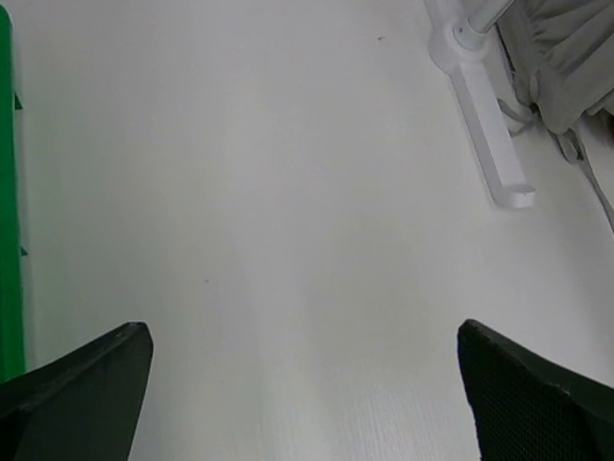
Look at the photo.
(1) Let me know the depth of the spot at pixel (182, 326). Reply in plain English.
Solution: It's about 40.1 cm away.
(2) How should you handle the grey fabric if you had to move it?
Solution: Pinch a loose fold gently and lift slowly, making sure the cord or strap beside it doesn't snag on the white base.
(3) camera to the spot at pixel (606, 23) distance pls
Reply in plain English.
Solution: About 49.1 cm.
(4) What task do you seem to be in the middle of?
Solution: No clear task can be made out, as my gripper is open with nothing between its fingers.
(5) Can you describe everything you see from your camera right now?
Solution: I'm looking down at a mostly empty, pale surface with a couple of tiny dark specks on it. A green edge runs down the left side, and at the upper right there is a white bar-shaped base with a pole, next to some bunched grey fabric with a cord or strap. Two dark gripper fingers reach in from the bottom corners.
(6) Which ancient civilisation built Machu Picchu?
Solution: Machu Picchu was built by the Inca in the 15th century, so it's more late medieval in date than ancient.
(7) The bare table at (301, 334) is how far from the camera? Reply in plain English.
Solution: It's roughly 42.3 cm from the lens.
